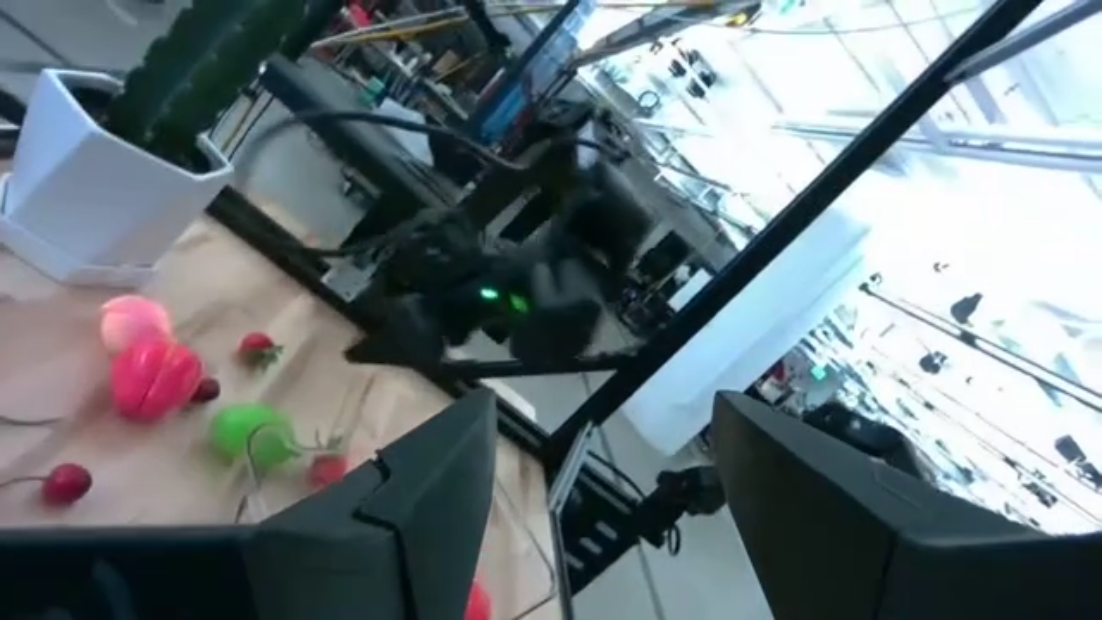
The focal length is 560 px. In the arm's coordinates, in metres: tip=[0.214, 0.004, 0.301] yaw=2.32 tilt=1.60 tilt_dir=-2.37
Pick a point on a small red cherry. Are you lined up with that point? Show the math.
Small red cherry: pixel (66, 483)
Going straight down, the gripper lands: below the picture
Gap right in the picture ≈ -0.111 m
Gap up in the picture ≈ 0.163 m
Picture right, in the arm's axes = (cos(yaw), sin(yaw)) = (cos(2.32), sin(2.32)) = (-0.681, 0.732)
Picture up, in the arm's axes = (-sin(yaw), cos(yaw)) = (-0.732, -0.681)
Move = gap right · picture right + gap up · picture up = -0.111 · (-0.681, 0.732) + 0.163 · (-0.732, -0.681) = (-0.044, -0.192) m
Goal = tip + move = (0.214, 0.004) + (-0.044, -0.192) = (0.170, -0.188) m
Distance to move = √((-0.044)² + (-0.192)²) = 0.197 m
Lined up (within 0.02 m)? 0.197 ≥ 0.02, so no
